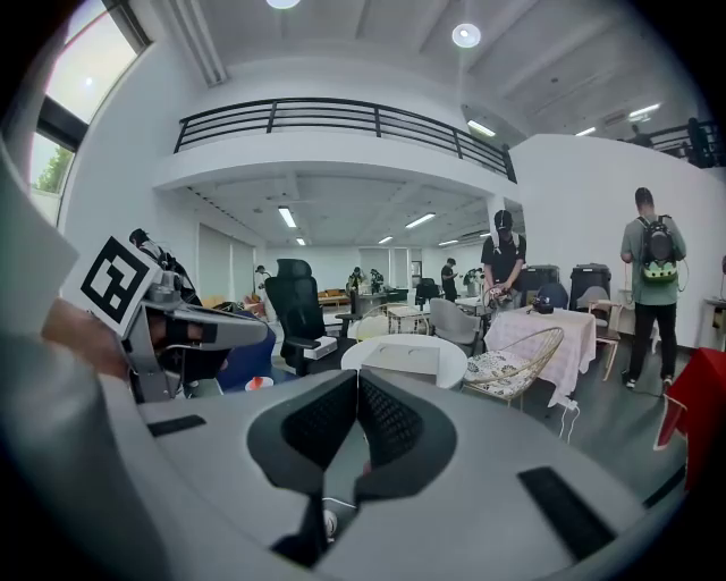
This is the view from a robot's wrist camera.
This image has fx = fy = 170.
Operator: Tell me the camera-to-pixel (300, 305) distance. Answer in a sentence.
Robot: From the lens, pixel (300, 305) is about 1.30 m away.
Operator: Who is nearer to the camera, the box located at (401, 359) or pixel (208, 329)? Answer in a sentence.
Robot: Out of the box located at (401, 359) and pixel (208, 329), closest to the camera is pixel (208, 329).
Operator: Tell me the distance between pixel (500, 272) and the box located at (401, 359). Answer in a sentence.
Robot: The segment joining pixel (500, 272) and the box located at (401, 359) has a length of 1.56 m.
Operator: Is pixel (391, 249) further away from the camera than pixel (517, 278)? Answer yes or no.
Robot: yes
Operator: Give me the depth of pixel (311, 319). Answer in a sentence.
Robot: The camera sees pixel (311, 319) at a depth of 1.36 m.
